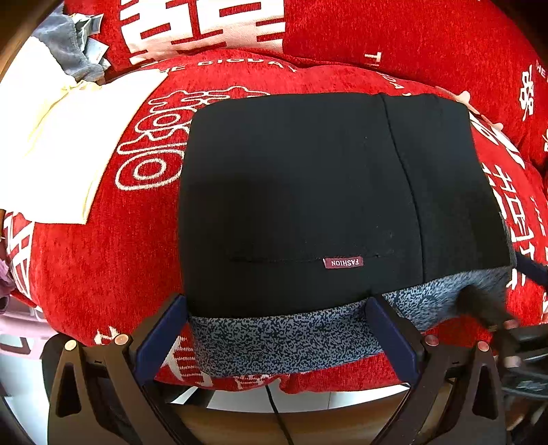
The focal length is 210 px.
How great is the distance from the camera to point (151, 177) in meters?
0.166

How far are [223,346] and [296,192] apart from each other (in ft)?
0.312

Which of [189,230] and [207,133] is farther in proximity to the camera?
[207,133]

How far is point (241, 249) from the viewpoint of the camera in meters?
0.109

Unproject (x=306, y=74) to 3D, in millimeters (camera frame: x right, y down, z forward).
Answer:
(59, -300, 318)

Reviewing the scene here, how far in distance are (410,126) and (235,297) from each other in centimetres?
16.7

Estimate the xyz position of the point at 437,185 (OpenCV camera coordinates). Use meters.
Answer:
(0.109, -0.031, 0.109)

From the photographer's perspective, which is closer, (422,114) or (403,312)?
(403,312)

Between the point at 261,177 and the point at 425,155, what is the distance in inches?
4.58

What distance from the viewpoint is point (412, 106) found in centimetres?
12.4

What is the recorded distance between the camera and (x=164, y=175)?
16.8 centimetres

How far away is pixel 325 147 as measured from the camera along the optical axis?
0.414 feet

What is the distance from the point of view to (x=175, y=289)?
14.5 centimetres

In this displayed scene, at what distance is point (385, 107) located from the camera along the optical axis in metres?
0.130

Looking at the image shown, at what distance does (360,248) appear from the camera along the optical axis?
4.18 inches

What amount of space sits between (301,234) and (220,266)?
46mm

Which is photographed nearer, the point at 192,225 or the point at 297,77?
the point at 192,225

